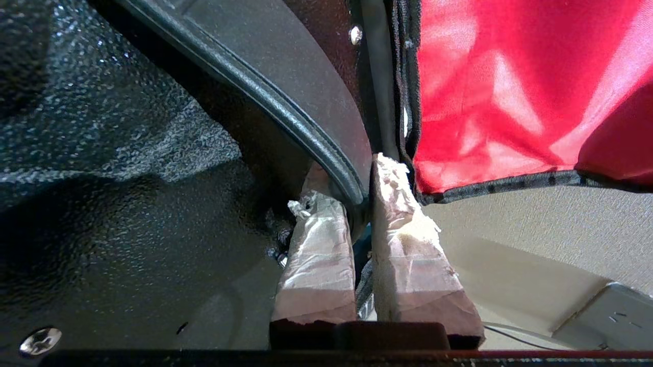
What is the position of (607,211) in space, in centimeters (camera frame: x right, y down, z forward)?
(22.8, 2.1, 26.4)

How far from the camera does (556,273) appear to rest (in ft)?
1.147

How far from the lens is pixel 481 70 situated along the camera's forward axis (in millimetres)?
195

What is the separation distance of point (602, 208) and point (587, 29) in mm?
163

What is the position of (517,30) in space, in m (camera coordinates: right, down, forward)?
(0.104, -0.085, 0.178)

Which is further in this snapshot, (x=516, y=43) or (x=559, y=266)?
(x=559, y=266)

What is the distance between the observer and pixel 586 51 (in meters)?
0.180

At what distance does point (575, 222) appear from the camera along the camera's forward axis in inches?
11.43

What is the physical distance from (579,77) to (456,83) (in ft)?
0.229

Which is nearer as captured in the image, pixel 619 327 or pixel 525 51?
pixel 525 51

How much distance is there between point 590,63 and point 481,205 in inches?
7.23

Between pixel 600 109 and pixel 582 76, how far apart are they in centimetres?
2.8

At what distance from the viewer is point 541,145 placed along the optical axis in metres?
0.225

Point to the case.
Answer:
[153,167]

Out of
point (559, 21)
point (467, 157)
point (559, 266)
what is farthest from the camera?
point (559, 266)

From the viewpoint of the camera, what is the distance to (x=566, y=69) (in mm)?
189

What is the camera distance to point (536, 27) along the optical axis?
0.573 ft

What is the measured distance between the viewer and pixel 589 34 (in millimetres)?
173
